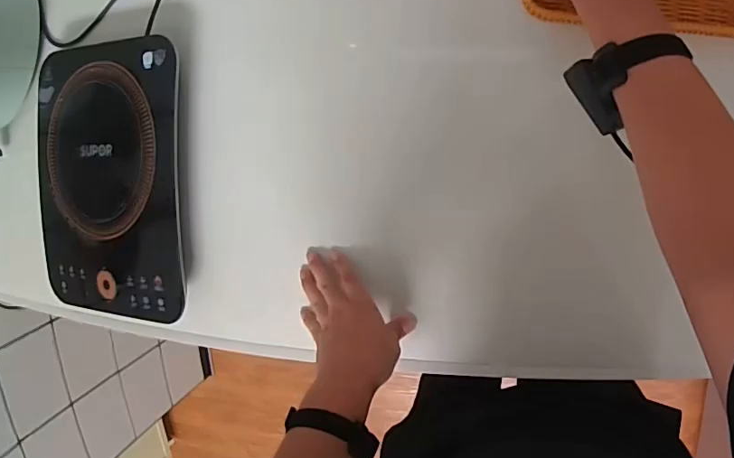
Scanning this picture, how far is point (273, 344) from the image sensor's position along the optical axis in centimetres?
68.7

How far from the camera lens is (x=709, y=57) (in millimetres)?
487

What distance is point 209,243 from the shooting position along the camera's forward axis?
0.72 m

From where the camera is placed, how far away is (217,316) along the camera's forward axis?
72.0 cm

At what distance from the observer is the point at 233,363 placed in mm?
1906

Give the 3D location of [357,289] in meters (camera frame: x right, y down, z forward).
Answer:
(-0.012, 0.068, 0.631)

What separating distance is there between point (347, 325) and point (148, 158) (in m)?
0.33

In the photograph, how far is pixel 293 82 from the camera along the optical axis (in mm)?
647

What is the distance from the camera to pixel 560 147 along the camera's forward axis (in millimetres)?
537

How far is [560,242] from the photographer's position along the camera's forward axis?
55.5cm

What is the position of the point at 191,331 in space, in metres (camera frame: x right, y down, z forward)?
(-0.248, 0.135, 0.730)

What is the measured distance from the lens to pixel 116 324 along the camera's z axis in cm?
77.2

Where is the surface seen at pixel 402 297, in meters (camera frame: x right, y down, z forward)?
(0.041, 0.080, 0.656)

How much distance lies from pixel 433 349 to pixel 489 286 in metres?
0.11
